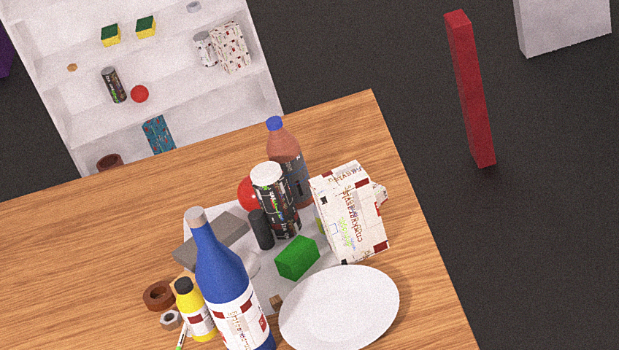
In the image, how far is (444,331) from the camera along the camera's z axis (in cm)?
144.5

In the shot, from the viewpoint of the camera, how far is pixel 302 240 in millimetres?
1646

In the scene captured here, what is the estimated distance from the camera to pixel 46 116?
4099mm

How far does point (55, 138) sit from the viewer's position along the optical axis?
3921 mm

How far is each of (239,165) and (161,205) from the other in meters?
0.184

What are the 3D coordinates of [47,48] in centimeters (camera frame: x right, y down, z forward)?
(-93.2, -45.1, 330.4)

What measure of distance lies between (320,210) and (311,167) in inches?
12.28

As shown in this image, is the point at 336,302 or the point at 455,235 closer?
the point at 336,302

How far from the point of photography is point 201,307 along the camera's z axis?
5.019ft

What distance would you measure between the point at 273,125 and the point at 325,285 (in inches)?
12.33

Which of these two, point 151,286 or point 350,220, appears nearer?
point 350,220

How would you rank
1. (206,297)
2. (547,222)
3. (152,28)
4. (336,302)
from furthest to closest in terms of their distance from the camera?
(152,28), (547,222), (336,302), (206,297)

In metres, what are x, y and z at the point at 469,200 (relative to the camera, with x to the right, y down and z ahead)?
(0.502, 0.079, 2.908)

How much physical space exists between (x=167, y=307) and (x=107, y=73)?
1.874 m

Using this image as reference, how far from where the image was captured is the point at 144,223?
6.174ft

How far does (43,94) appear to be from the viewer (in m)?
3.130

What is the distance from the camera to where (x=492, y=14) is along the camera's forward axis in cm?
378.4
